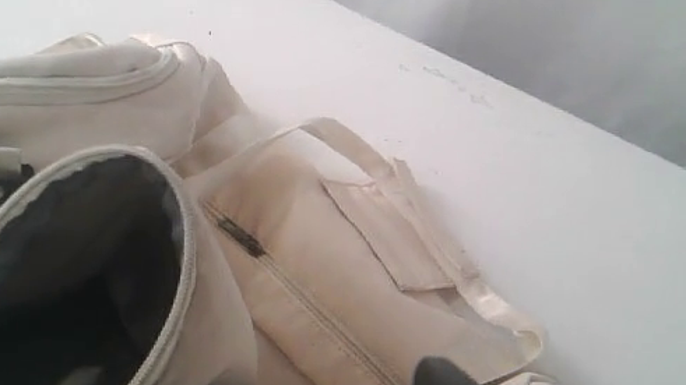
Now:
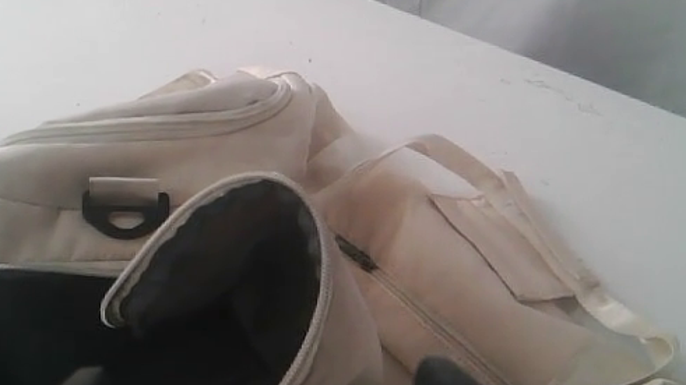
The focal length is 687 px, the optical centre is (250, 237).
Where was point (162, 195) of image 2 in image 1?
[26, 168]
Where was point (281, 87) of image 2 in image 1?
[165, 55]
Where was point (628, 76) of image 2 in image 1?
[519, 70]
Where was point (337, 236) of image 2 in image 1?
[225, 219]
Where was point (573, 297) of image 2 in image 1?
[454, 288]
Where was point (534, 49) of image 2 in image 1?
[432, 38]
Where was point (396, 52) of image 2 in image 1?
[297, 31]
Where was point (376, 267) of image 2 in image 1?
[264, 252]
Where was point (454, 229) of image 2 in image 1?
[343, 216]
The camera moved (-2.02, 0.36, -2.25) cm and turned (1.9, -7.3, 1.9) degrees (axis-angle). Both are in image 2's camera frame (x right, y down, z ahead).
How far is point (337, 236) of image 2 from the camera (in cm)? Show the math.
In image 1: (225, 219)
Lens distortion: small
Without the rotation = (225, 219) rotated by (-1.9, 7.3, -1.9) degrees = (312, 241)
Shift in x = 312 - 337 = -25 px
Pixels from centre = 312 - 250 = 62 px
Depth = (focal length · move right - pixels from centre · move ahead) / shift = (687 · (-2.02) - 62 · (-2.25)) / (-25) = (-1387.74 - (-139.5)) / (-25) = -1248.24 / (-25) = 49.9 cm
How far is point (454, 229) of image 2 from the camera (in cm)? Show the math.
In image 1: (343, 216)
Lens distortion: small
Without the rotation = (343, 216) rotated by (-1.9, 7.3, -1.9) degrees = (434, 234)
Shift in x = 434 - 454 = -20 px
Pixels from centre = 434 - 250 = 184 px
Depth = (focal length · move right - pixels from centre · move ahead) / shift = (687 · (-2.02) - 184 · (-2.25)) / (-20) = (-1387.74 - (-414)) / (-20) = -973.74 / (-20) = 48.7 cm
